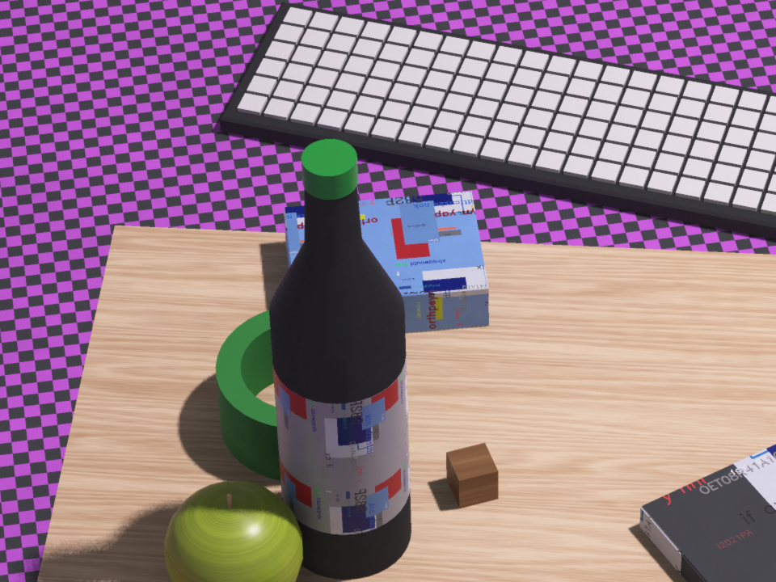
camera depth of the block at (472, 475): 6.5 feet.
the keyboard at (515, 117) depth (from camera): 7.3 feet.
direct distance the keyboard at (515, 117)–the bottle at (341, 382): 1.4 feet.
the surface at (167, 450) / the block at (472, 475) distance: 0.6 feet.
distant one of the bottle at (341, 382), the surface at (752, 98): The surface at (752, 98).
